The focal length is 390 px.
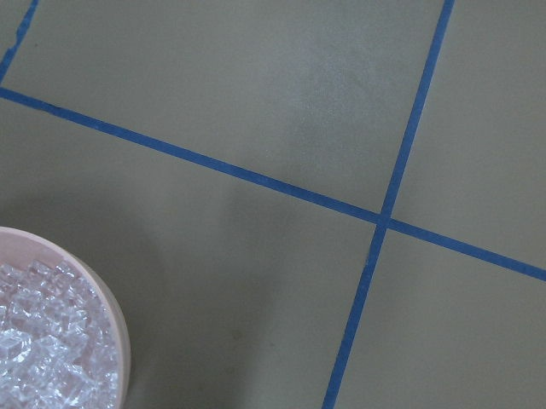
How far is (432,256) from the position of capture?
366 millimetres

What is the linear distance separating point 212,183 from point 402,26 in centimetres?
25.3

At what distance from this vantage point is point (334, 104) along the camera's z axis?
39.0 centimetres

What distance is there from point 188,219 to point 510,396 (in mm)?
328

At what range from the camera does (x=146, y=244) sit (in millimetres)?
362

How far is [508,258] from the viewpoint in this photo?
1.202 ft

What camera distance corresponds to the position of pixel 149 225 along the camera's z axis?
365 mm

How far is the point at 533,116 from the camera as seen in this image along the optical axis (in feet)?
1.286

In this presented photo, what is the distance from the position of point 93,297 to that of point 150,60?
23.3cm

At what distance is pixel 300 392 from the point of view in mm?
343

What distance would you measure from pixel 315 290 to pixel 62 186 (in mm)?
254

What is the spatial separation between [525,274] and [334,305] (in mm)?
180

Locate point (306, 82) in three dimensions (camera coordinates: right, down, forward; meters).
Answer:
(0.033, -0.121, 0.393)

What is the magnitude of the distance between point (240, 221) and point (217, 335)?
103mm

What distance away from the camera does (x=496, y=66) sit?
1.314ft

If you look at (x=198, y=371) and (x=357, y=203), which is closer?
(x=198, y=371)

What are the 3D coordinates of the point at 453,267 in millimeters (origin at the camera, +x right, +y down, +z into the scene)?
(166, 59, 364)

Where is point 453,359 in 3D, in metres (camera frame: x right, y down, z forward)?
(0.159, 0.139, 0.350)

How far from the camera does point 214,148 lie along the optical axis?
0.379m

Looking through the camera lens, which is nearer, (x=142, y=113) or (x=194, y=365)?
(x=194, y=365)

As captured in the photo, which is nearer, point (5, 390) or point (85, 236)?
point (5, 390)
